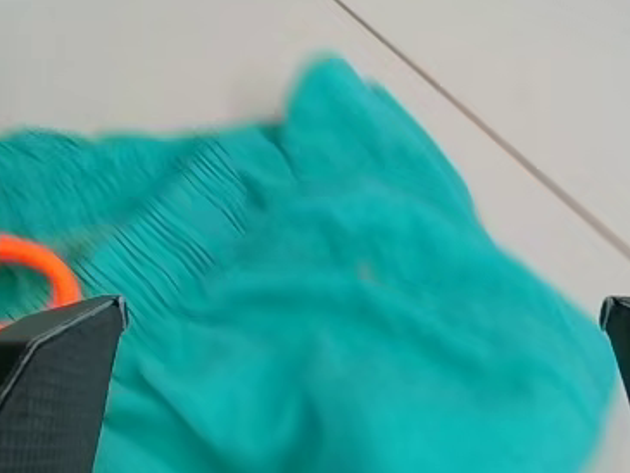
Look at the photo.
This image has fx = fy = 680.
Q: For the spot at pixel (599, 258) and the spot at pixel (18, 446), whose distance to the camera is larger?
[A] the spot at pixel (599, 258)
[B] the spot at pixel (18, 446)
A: A
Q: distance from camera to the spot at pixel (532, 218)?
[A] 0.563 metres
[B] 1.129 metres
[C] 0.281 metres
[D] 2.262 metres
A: C
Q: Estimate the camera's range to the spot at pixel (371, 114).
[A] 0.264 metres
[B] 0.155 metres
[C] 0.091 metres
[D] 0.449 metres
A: A
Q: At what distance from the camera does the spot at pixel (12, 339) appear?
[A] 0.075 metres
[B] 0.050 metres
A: A
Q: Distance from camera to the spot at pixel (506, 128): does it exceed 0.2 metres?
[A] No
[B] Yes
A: B
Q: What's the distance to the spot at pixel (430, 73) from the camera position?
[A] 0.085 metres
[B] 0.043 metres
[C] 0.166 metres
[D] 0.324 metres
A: D
